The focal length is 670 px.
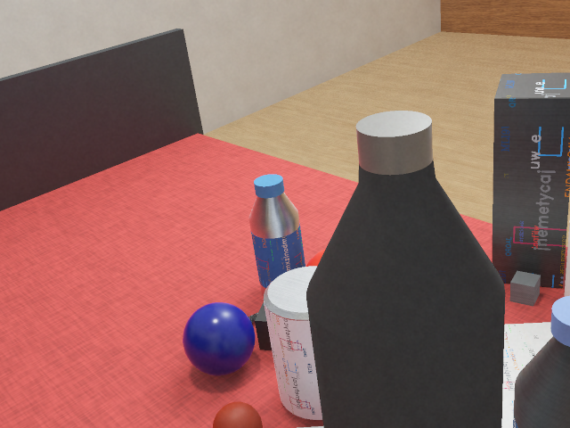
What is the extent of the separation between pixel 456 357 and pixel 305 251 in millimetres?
538

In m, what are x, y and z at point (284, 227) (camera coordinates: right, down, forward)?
(0.000, 0.014, 0.677)

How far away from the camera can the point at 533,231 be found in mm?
655

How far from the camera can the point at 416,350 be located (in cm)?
26.4

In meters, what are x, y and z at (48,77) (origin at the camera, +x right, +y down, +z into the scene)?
(-0.366, -0.212, 1.030)

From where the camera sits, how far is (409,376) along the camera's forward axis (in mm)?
270

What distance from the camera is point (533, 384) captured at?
1.197ft

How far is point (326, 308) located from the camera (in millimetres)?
284

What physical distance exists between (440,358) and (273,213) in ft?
1.372

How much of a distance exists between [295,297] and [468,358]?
262mm

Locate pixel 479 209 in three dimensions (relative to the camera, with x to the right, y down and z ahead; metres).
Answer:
(0.655, -0.016, 2.246)

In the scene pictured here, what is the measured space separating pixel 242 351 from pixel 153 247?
31.1cm

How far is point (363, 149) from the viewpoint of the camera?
0.264 m

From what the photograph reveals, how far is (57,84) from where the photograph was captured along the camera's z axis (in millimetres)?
1042

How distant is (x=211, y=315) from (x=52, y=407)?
0.568 feet

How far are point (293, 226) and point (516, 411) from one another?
342 millimetres

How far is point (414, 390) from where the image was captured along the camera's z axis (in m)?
0.273

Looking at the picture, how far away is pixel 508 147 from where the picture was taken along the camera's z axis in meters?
0.625
